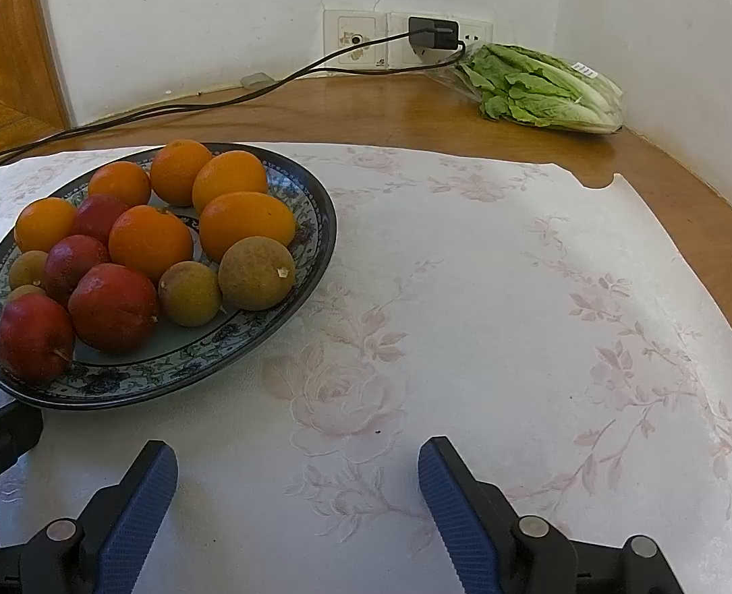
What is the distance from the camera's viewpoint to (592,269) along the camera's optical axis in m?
0.202

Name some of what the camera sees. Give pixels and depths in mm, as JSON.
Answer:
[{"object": "wall plug", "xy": [432, 34], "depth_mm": 449}, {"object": "patterned oval plate", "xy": [312, 235], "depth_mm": 178}, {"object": "white floral cloth", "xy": [535, 323], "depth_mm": 170}]

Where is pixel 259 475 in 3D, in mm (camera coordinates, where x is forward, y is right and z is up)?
(114, -31, -54)

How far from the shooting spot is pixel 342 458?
121 mm

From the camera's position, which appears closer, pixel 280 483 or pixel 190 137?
pixel 280 483

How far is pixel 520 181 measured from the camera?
0.271 m

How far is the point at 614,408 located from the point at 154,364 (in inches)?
6.85

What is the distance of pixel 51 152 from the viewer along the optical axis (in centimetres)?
33.8

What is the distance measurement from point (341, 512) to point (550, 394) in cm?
8.8

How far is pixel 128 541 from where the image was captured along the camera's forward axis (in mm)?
65

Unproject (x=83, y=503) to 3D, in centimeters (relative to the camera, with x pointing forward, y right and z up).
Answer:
(9.6, -8.7, -6.4)

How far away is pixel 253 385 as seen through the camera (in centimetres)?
13.8

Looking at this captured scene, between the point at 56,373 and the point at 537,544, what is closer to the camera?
the point at 537,544

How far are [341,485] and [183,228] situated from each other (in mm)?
113

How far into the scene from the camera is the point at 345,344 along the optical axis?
0.155 m

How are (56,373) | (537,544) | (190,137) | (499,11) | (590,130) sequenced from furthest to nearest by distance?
1. (499,11)
2. (590,130)
3. (190,137)
4. (56,373)
5. (537,544)

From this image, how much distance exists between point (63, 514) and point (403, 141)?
1.098 ft

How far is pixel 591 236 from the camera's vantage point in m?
0.227
